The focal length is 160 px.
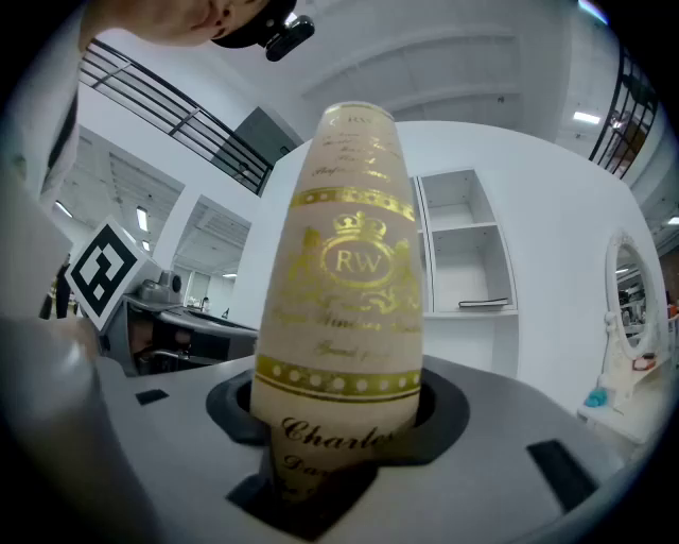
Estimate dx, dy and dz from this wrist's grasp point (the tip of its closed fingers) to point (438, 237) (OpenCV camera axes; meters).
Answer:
(0.414, -0.184, 0.481)

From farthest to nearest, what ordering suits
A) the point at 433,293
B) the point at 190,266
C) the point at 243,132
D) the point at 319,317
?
the point at 190,266 > the point at 243,132 > the point at 433,293 > the point at 319,317

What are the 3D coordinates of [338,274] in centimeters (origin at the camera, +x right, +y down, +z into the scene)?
(0.0, 0.2, 6.0)

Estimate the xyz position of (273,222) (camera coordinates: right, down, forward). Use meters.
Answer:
(-0.765, -0.545, 1.749)

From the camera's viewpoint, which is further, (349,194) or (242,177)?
(242,177)

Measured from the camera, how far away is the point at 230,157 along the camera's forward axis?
207.7 cm

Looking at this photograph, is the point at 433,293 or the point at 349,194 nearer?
the point at 349,194

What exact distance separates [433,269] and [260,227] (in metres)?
1.99

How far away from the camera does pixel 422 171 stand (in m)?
0.95

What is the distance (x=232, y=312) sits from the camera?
1.65m

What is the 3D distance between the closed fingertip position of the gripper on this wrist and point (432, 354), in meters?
0.75

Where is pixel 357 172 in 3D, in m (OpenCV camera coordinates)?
(0.009, -0.051, 0.077)

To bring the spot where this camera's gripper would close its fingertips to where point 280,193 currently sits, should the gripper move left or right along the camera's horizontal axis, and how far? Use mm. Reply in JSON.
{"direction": "left", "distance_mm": 763}

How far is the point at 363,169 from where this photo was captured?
0.08m

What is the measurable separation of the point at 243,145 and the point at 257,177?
0.62 meters

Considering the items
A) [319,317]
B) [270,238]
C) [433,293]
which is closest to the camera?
[319,317]

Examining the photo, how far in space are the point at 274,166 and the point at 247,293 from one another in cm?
245.0

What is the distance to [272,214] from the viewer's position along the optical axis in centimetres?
184.6

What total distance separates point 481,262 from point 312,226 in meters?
0.88

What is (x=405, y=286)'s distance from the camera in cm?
6.6

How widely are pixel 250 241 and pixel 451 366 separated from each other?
2262 mm

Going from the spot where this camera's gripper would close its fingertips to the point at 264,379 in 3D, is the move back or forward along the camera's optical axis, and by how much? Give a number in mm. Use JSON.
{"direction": "back", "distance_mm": 53}

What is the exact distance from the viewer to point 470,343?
21.48 inches

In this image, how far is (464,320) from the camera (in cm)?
59.1

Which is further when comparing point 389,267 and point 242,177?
point 242,177

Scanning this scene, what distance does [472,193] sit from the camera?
625mm

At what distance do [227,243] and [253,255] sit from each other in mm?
2130
